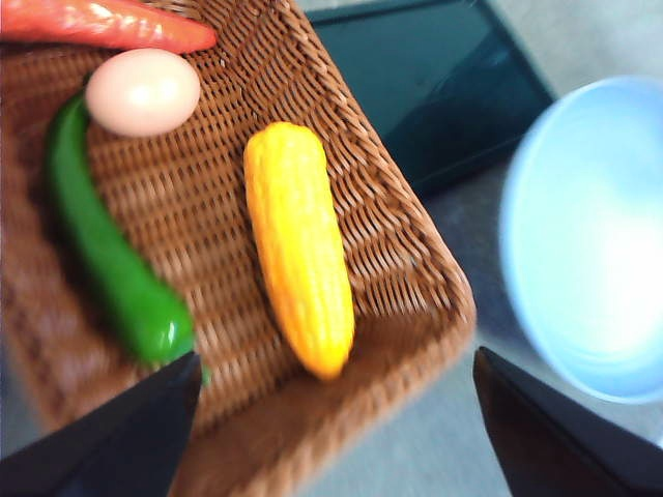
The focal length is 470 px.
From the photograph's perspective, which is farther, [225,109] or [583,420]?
[225,109]

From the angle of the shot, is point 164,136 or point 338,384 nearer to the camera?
point 338,384

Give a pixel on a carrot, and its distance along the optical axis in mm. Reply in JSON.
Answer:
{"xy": [105, 24], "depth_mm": 252}

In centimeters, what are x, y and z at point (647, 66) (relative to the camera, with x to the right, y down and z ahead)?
(35.8, -21.2, 54.7)

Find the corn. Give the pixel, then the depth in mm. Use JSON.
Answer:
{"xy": [297, 261], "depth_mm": 236}

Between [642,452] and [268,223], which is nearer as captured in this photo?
[642,452]

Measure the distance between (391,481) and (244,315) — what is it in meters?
0.128

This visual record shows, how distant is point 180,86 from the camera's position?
25.5cm

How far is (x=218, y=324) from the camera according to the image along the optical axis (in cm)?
25.0

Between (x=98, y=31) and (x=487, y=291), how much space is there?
29.0 cm

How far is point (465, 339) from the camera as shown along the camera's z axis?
245 mm

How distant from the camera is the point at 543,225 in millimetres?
368

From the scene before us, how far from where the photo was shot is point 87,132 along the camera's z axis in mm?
259

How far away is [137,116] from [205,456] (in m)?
0.173

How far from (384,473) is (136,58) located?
0.268m

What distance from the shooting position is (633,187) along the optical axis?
351mm

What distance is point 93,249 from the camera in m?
0.213

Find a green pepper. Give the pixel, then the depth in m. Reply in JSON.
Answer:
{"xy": [109, 259], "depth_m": 0.213}

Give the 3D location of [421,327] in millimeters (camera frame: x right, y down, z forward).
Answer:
(44, 42, 252)

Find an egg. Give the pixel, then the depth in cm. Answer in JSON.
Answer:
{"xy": [144, 92], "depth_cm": 24.8}

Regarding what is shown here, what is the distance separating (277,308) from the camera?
0.793 feet
